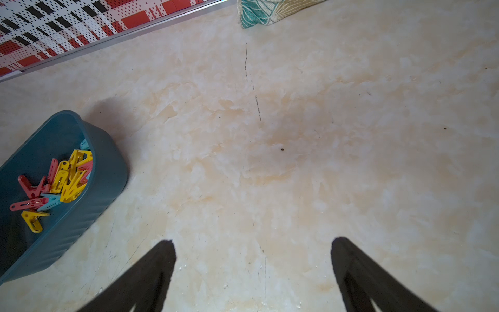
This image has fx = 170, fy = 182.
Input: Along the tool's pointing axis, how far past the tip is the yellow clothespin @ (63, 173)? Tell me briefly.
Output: About 19.7 cm along the axis.
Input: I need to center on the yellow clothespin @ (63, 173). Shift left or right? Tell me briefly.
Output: left
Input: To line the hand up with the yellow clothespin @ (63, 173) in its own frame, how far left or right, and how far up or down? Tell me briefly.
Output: It's 33.5 cm left and 8.0 cm down.
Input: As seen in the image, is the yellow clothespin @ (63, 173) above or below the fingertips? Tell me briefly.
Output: In the image, the yellow clothespin @ (63, 173) is above the fingertips.
